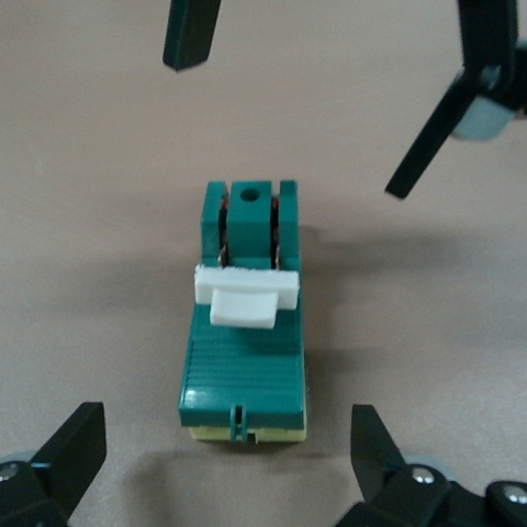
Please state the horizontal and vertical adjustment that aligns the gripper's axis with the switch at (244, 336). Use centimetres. right: 0.6, up: 3.7
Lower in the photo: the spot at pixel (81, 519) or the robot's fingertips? the spot at pixel (81, 519)
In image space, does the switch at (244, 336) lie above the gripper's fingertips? yes
